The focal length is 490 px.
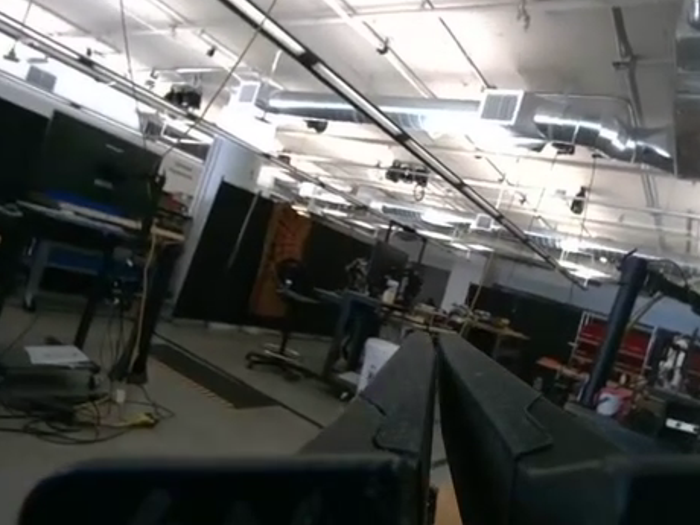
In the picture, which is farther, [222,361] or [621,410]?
[222,361]

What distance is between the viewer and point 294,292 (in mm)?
5358

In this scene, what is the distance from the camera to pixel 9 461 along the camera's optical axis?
2.159m

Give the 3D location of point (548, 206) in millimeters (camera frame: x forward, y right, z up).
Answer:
(5198, 2162, 612)

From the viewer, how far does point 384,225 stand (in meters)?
5.613

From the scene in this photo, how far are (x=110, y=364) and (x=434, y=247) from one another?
3.420 m

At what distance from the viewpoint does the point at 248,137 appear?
5.613 m

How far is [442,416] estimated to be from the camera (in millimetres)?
94

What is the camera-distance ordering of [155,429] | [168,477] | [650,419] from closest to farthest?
[168,477] → [650,419] → [155,429]

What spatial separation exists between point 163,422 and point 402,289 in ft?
8.795

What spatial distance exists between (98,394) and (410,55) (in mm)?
3298

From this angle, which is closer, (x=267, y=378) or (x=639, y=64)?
(x=639, y=64)

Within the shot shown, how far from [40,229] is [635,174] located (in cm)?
482.7

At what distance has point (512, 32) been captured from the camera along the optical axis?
3.308 metres

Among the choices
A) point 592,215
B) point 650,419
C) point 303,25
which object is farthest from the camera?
point 592,215

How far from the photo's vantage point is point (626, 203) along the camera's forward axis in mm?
4935

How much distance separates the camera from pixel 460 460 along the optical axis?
82 millimetres

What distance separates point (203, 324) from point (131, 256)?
2.190 meters

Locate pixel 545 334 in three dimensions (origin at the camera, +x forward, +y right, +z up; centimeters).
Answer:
(521.6, 214.1, -78.1)

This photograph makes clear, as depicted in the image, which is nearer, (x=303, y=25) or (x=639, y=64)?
(x=639, y=64)

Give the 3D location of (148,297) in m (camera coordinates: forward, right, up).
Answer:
(3.522, -1.382, -0.243)

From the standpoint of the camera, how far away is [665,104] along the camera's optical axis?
3.372 meters

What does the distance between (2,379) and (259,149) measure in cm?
346.7
